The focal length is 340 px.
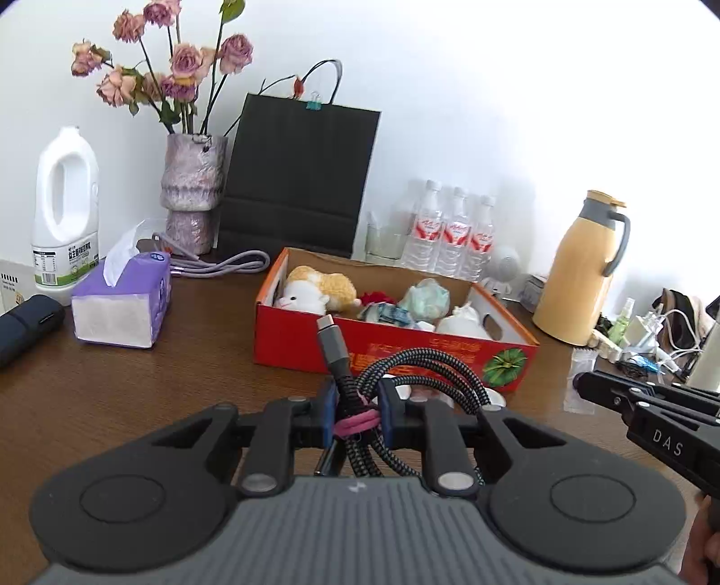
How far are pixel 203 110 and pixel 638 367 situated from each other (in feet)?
3.448

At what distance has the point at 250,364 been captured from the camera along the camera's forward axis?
341mm

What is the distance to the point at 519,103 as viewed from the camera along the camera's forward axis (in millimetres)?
606

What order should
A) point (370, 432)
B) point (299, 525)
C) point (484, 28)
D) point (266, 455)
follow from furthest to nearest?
point (484, 28), point (370, 432), point (266, 455), point (299, 525)

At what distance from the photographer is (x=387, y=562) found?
0.040 metres

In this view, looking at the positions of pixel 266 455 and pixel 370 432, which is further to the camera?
pixel 370 432

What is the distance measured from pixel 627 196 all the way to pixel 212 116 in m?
1.082

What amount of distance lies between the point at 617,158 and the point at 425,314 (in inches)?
29.39

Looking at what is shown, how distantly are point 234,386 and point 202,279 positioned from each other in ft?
0.914

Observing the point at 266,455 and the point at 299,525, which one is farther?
the point at 266,455

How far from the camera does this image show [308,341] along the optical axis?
332mm

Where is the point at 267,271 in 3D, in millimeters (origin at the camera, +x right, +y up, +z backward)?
(-168, 55, -604)

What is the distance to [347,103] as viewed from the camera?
60.2 cm

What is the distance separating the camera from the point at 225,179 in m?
0.597

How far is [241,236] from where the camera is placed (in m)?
0.587

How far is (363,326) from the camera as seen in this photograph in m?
0.328

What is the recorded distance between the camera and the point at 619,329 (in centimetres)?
57.3

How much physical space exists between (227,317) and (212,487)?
15.63 inches

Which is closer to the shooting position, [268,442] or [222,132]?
[268,442]

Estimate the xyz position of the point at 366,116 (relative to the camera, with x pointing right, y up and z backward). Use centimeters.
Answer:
(1.3, 32.0, -52.0)

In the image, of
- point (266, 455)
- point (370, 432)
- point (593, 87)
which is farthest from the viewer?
point (593, 87)

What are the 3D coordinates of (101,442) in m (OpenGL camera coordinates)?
(-0.203, -0.111, -0.190)

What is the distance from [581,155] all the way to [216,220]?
87.4 centimetres
